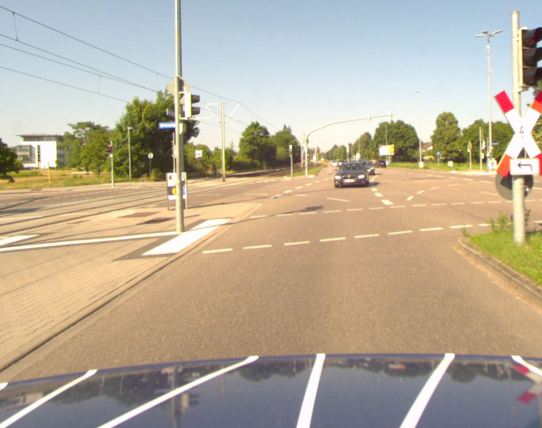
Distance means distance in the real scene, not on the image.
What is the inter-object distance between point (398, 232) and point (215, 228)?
4.56 m

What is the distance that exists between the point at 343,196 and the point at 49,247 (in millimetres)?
11046

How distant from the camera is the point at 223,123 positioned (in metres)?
34.4

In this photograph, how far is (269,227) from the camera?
31.8ft

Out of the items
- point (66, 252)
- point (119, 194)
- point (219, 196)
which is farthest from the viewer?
point (119, 194)

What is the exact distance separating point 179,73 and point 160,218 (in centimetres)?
492

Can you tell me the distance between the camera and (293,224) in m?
9.92

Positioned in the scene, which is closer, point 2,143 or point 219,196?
point 219,196

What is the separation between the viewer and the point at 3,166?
46399 mm

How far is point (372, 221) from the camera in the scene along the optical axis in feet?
32.0

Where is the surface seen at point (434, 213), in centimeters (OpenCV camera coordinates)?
(474, -2, 1052)

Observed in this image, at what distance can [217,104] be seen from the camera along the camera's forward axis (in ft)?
112

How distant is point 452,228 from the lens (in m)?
8.18

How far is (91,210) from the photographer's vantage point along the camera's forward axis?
16.7 meters

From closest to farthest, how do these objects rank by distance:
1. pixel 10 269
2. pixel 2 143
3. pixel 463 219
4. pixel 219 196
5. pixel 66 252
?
pixel 10 269, pixel 66 252, pixel 463 219, pixel 219 196, pixel 2 143

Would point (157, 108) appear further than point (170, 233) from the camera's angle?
Yes

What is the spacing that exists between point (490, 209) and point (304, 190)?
37.5ft

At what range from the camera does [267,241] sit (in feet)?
26.5

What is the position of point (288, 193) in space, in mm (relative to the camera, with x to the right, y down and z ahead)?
(996, -1031, 18919)

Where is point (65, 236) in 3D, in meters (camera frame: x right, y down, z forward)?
(-5.00, 0.48, 10.43)

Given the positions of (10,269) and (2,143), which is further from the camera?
(2,143)

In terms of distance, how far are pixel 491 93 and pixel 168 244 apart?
38.2 meters

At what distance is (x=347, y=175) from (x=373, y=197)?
230 inches
